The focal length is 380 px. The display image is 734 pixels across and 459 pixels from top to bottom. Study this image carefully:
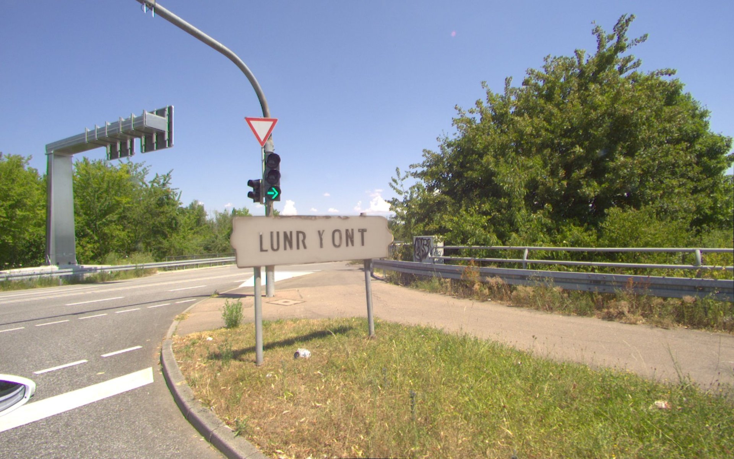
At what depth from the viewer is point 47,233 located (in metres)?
26.4

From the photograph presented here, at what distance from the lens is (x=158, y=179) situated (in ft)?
109

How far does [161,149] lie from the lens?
1936cm

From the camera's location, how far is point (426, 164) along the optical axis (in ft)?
40.3

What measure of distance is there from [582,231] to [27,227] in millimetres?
28555

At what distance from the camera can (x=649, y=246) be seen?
7528 mm

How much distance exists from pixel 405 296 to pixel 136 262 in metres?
24.1

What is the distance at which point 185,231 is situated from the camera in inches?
1523

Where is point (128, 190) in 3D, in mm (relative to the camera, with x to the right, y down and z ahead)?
(-21026, -3906, 32969)

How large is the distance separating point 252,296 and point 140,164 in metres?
30.4

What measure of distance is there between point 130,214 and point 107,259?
432 centimetres

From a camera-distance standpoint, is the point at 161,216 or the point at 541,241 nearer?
the point at 541,241

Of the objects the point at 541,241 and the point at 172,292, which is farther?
the point at 172,292

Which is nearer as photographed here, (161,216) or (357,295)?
(357,295)

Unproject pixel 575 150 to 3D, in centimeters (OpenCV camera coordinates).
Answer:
(565, -226, 1019)

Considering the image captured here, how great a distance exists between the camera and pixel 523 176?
876 centimetres

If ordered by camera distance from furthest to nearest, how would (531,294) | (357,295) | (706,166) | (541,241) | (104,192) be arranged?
1. (104,192)
2. (706,166)
3. (357,295)
4. (541,241)
5. (531,294)

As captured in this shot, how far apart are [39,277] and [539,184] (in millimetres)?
24881

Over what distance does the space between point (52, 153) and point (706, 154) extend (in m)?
31.1

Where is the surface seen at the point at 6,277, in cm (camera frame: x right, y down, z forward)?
(-1827, 201, 1900)

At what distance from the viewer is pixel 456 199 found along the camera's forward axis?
11.3 m

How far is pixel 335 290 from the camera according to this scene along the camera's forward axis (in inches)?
398

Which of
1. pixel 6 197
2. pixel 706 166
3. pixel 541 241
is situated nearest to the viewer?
pixel 541 241
